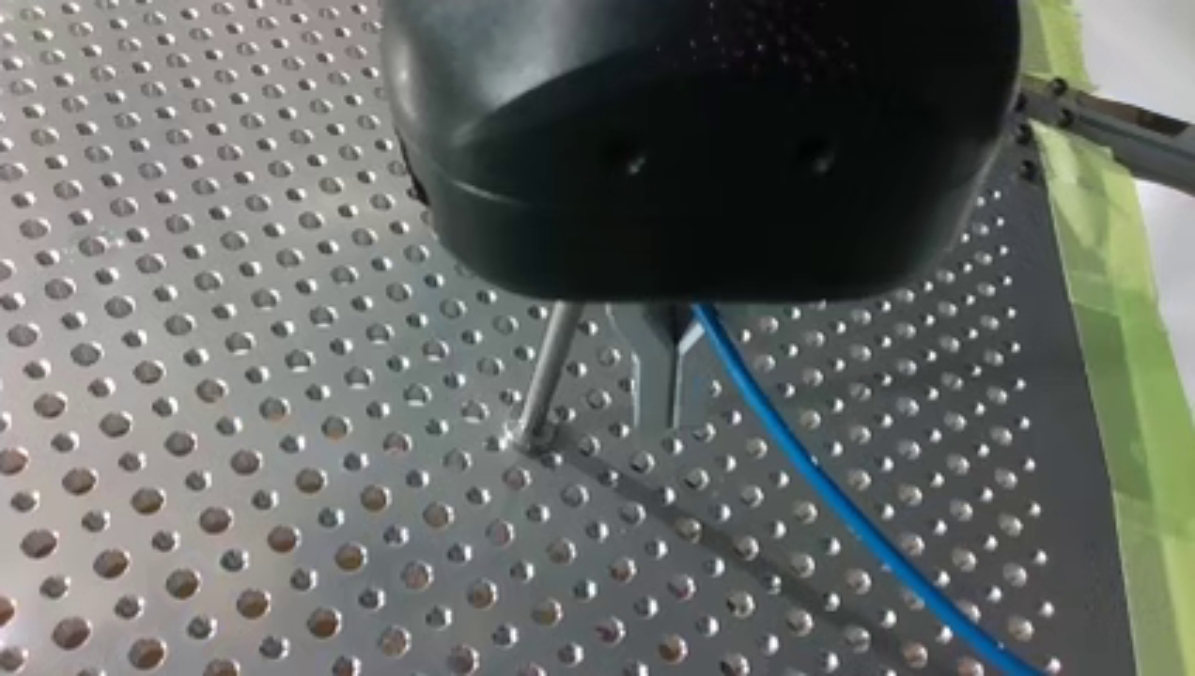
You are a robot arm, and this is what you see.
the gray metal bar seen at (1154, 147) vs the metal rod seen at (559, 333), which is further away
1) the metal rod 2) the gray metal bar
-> 2
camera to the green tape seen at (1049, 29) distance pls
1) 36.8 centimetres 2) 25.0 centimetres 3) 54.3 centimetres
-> 3
